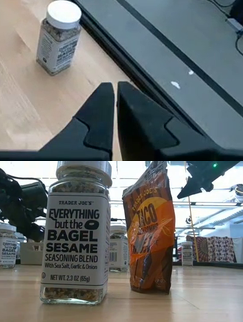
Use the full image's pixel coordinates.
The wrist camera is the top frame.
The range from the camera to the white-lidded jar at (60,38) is 37 centimetres.
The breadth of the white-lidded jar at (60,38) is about 5 centimetres.
